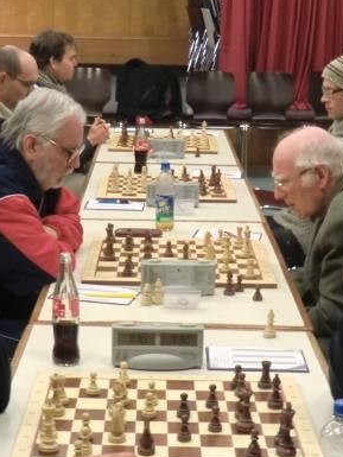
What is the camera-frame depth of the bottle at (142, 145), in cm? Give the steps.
Edges: (140, 117), (140, 173)
Physical size across the line of sight: about 25.1 cm
Apparent size = 173 - 117 = 56 px
Focal length: about 1030 px
Distance from the camera = focal length * physical size / apparent size = 1030 * 25.1 / 56 = 461.7 cm
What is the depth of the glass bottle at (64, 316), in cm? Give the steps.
Edges: (65, 252), (65, 366)
Physical size across the line of sight: about 24.6 cm
Apparent size = 366 - 252 = 114 px
Distance from the camera = focal length * physical size / apparent size = 1030 * 24.6 / 114 = 222.3 cm
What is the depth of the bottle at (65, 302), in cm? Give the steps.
Edges: (65, 252), (65, 366)
Physical size across the line of sight: about 24.5 cm
Apparent size = 366 - 252 = 114 px
Distance from the camera = focal length * physical size / apparent size = 1030 * 24.5 / 114 = 221.4 cm
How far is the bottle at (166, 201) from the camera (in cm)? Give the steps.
Edges: (165, 162), (165, 231)
Physical size across the line of sight: about 23.6 cm
Apparent size = 231 - 162 = 69 px
Distance from the camera = focal length * physical size / apparent size = 1030 * 23.6 / 69 = 352.3 cm
